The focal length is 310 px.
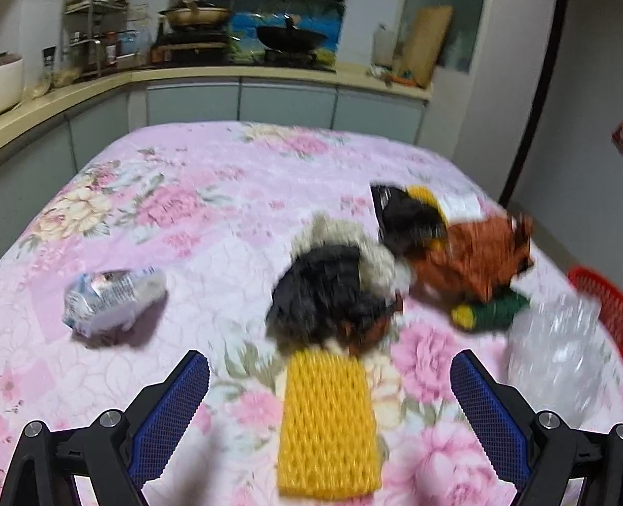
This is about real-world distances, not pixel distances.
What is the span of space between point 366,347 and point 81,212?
0.326 metres

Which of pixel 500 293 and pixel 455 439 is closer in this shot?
pixel 455 439

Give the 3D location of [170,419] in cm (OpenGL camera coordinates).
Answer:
(-4.3, -4.9, -7.7)

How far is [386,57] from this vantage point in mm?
1364

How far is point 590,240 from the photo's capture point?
1.474 m

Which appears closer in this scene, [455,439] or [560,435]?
[560,435]

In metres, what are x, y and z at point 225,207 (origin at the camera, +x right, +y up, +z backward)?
(-0.090, 0.047, -0.316)

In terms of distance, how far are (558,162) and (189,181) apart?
7.983ft

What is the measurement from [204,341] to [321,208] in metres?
0.203

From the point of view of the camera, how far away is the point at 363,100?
43.44 inches

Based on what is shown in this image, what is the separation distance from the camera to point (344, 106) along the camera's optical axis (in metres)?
1.108

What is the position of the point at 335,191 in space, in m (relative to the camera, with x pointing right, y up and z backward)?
(0.029, 0.075, -0.377)

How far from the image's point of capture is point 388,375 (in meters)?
0.178

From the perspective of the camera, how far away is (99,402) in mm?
135

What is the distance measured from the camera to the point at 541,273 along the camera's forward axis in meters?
0.290

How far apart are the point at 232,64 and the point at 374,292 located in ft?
3.653

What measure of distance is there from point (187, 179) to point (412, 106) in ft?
3.551

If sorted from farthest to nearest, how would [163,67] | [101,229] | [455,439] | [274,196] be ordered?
[163,67] > [274,196] > [101,229] > [455,439]

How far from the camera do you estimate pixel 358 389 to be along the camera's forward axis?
14.8cm

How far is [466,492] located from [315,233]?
197 millimetres

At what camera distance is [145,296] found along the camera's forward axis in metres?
0.169

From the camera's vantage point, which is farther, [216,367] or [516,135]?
[516,135]

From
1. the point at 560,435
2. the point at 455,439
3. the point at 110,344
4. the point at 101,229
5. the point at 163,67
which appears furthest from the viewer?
the point at 163,67
